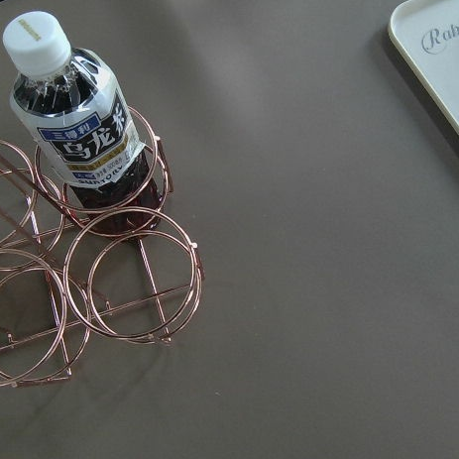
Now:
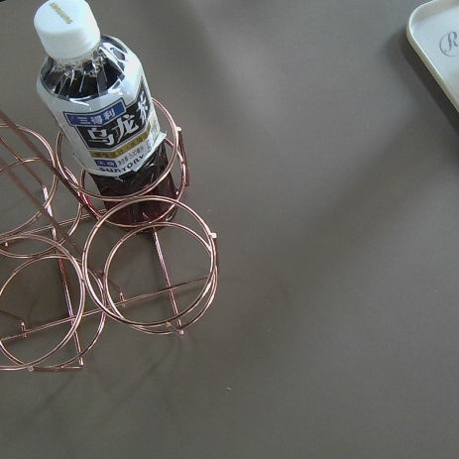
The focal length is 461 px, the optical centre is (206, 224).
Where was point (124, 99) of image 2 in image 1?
[98, 113]
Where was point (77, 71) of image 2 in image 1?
[49, 87]
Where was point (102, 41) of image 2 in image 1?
[74, 55]
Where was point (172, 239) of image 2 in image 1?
[158, 245]
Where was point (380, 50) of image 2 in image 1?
[362, 49]
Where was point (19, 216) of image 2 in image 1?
[3, 227]
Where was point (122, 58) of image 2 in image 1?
[95, 72]
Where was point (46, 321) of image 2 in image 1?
[32, 332]
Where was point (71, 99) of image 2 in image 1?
[45, 115]
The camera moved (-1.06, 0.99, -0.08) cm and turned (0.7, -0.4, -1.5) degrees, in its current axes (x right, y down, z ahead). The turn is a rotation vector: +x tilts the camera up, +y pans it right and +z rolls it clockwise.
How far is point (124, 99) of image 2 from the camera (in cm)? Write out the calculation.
In image 1: (98, 113)
Lens distortion: small
Corrected for the turn = (98, 113) rotated by (-0.7, 0.4, 1.5) degrees = (105, 116)
Shift in x = 105 - 124 = -19 px
Pixels from centre = 105 - 206 = -101 px
Depth = (focal length · move right - pixels from centre · move ahead) / shift = (461 · (-1.06) - (-101) · (-0.08)) / (-19) = (-488.66 - 8.08) / (-19) = -496.74 / (-19) = 26.1 cm
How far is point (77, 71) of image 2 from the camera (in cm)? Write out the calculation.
In image 1: (49, 87)
Lens distortion: small
Corrected for the turn = (49, 87) rotated by (-0.7, 0.4, 1.5) degrees = (57, 89)
Shift in x = 57 - 77 = -20 px
Pixels from centre = 57 - 206 = -149 px
Depth = (focal length · move right - pixels from centre · move ahead) / shift = (461 · (-1.06) - (-149) · (-0.08)) / (-20) = (-488.66 - 11.92) / (-20) = -500.58 / (-20) = 25.0 cm
